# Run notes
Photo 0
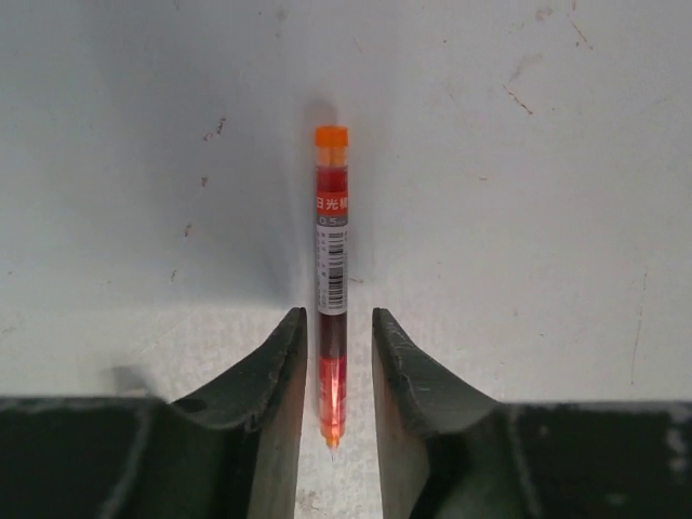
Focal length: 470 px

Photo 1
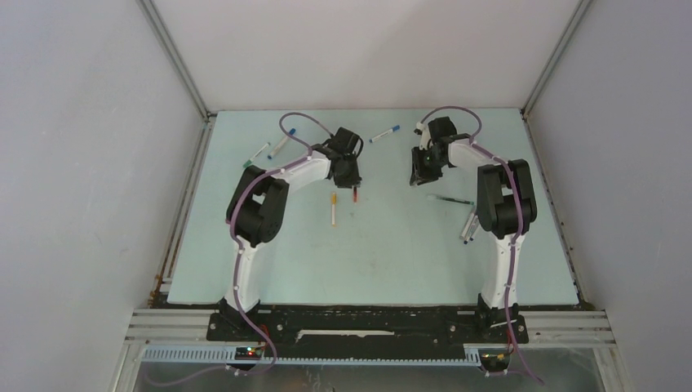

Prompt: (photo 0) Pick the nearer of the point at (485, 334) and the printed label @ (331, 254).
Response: The printed label @ (331, 254) is in front.

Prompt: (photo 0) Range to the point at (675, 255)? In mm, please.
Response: Looks like 201 millimetres.

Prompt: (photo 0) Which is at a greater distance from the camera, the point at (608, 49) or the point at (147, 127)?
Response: Farther: the point at (608, 49)

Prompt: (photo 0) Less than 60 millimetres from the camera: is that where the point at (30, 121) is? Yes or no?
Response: No.

